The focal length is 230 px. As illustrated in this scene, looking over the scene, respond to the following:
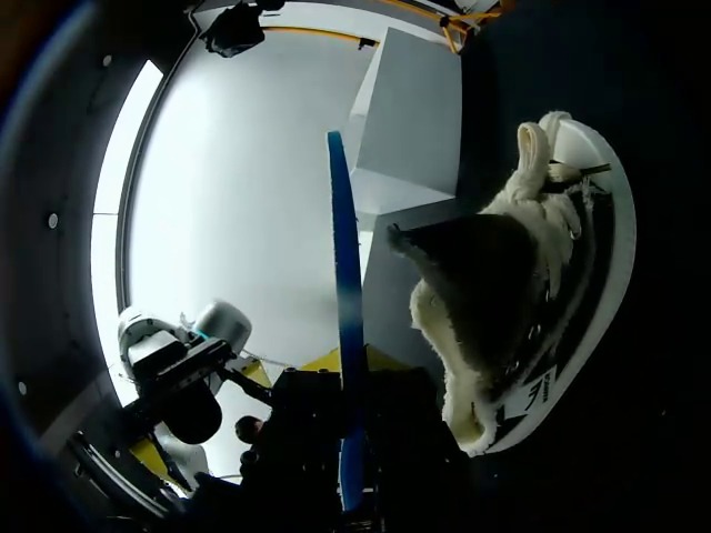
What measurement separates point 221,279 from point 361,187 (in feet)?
4.937

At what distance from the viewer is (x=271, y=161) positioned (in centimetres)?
139.5

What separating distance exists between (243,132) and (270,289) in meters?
1.136

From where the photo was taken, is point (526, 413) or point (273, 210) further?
point (273, 210)

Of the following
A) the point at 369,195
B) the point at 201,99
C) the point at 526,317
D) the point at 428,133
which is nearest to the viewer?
the point at 526,317

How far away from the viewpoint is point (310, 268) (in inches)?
61.78

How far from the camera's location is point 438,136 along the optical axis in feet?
0.895

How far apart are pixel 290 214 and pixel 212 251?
63.5 cm

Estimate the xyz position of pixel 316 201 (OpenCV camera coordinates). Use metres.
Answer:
(-0.272, -0.411, 1.492)

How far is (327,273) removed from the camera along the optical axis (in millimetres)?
1596

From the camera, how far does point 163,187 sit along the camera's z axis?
1296mm

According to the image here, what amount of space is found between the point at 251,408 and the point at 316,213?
150.5cm

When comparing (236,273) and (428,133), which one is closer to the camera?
(428,133)

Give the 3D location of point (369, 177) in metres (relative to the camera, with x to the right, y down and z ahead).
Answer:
(0.015, -0.111, 0.286)

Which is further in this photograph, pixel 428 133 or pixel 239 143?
pixel 239 143

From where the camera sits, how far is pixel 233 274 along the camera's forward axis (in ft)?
4.881

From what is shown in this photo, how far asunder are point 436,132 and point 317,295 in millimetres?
1444

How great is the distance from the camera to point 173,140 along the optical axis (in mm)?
1233

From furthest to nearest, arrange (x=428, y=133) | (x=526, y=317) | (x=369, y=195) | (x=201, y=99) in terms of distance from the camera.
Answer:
(x=201, y=99) > (x=369, y=195) > (x=428, y=133) > (x=526, y=317)

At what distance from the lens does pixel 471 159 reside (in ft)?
0.844

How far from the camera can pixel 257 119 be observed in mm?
1311

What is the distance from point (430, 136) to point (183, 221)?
5.849 feet

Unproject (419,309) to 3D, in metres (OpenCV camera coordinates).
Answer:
(0.040, 0.029, 0.148)
